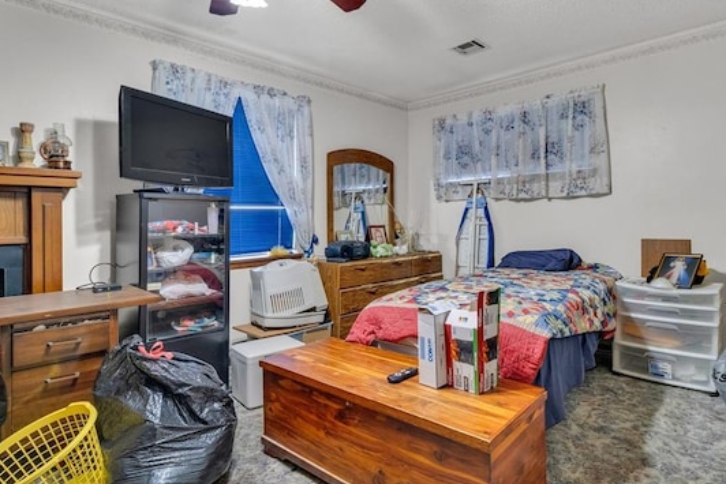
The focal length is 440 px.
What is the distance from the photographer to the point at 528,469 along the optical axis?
4.91 feet

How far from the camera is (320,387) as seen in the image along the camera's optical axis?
5.80ft

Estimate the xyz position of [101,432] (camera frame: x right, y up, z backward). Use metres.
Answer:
(-1.04, -0.76, -1.75)

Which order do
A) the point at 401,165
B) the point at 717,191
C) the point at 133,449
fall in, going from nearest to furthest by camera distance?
1. the point at 133,449
2. the point at 717,191
3. the point at 401,165

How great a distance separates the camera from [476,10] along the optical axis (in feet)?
9.29

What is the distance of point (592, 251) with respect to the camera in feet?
12.1

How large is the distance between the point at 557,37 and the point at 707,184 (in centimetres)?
154

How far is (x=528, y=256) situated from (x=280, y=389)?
2.61 metres

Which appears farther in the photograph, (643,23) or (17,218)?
(643,23)

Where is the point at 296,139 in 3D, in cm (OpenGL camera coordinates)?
(-57, 88, -387)

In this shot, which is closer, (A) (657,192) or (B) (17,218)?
(B) (17,218)

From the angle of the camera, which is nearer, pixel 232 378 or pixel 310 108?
pixel 232 378

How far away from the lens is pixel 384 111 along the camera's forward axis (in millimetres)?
4724

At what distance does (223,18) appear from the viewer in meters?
2.95

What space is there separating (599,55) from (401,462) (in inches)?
140

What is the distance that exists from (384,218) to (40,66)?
3072 mm

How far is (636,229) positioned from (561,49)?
5.09 feet

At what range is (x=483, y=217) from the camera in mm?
4325

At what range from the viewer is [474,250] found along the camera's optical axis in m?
4.33

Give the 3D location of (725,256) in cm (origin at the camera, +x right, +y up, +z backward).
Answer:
(261, -11, -306)

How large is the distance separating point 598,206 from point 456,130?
1576 millimetres

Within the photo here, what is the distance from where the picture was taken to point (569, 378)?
7.29ft

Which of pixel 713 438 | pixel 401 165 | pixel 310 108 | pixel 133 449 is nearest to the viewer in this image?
pixel 133 449
